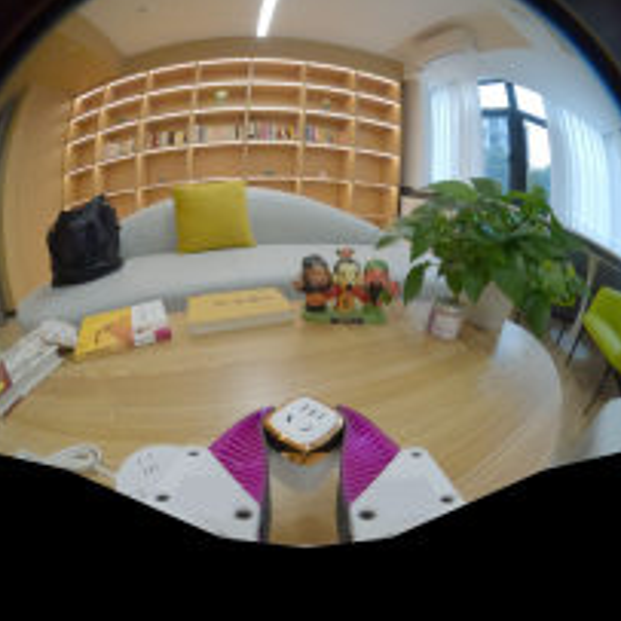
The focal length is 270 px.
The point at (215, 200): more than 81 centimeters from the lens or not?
Yes.

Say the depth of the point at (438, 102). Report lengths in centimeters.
Approx. 216.0 centimeters.

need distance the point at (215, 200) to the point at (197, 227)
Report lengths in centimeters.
Approx. 16.8 centimeters.

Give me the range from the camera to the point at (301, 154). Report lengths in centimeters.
Approx. 239.2 centimeters.

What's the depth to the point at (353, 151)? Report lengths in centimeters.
Approx. 249.9 centimeters.

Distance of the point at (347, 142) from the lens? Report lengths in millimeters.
Approx. 2507 millimeters.

